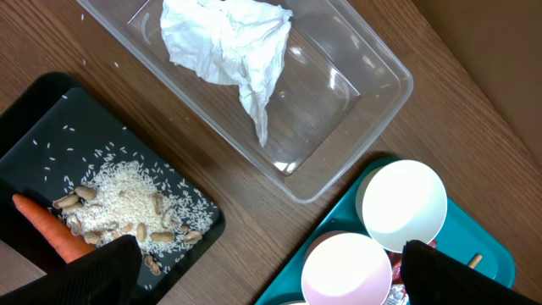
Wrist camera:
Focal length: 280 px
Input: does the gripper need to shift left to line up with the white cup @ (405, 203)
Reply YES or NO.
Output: NO.
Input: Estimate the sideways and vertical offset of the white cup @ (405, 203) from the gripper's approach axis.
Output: 18.0 cm right, 15.3 cm down.
